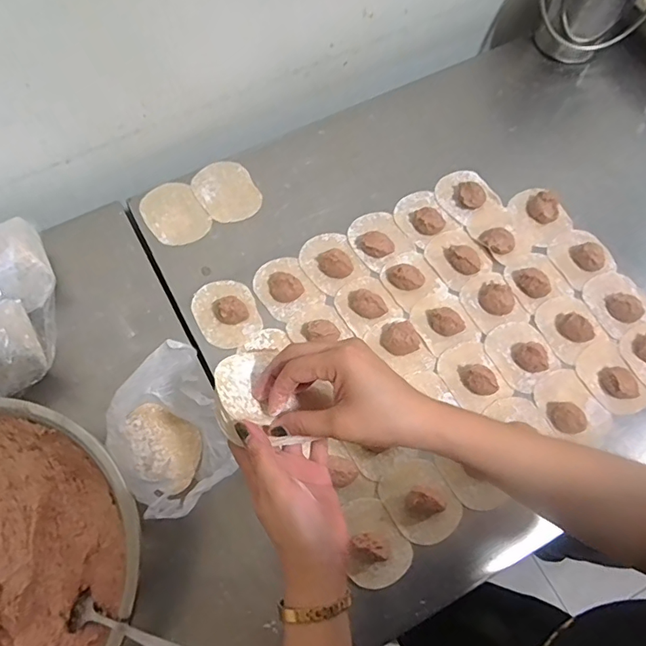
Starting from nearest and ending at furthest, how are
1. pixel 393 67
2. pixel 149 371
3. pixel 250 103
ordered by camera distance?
pixel 149 371
pixel 250 103
pixel 393 67

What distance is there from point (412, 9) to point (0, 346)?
0.661m

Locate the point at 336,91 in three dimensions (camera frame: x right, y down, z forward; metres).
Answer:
(0.020, -0.331, 0.730)

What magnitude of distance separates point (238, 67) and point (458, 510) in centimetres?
59.4

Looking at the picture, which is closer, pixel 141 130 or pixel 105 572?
pixel 105 572

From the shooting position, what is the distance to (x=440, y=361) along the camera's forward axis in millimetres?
584

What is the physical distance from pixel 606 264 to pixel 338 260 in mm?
346

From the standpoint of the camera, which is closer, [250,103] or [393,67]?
[250,103]

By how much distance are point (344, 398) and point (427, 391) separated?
27.2 centimetres

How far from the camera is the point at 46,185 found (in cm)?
60.9

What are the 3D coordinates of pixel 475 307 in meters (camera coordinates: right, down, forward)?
(0.190, -0.016, 0.606)

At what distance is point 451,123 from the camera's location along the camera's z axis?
0.725 meters

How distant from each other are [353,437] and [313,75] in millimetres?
555

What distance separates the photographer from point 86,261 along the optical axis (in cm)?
61.6

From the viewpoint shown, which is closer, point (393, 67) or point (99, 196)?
point (99, 196)

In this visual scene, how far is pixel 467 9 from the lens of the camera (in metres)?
0.734

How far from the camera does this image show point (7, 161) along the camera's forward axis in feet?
1.857

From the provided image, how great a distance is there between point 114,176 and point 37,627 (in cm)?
51.3

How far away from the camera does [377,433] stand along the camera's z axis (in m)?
0.324

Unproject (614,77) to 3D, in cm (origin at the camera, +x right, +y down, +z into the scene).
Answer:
(43.7, -36.3, 76.3)

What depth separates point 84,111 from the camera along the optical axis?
56.7 cm

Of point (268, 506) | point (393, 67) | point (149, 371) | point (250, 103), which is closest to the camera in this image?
point (268, 506)

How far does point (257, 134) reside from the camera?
709 mm
